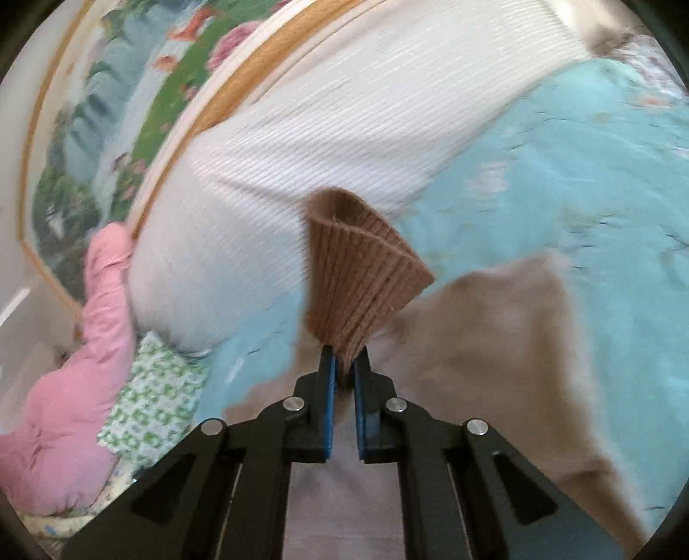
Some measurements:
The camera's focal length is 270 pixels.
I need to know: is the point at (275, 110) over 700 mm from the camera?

No

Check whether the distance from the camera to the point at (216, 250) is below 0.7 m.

Yes

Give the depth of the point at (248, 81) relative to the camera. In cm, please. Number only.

45.2

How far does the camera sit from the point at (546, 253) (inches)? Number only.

6.7

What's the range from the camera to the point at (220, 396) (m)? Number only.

0.478

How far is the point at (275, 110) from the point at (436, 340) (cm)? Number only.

40.6

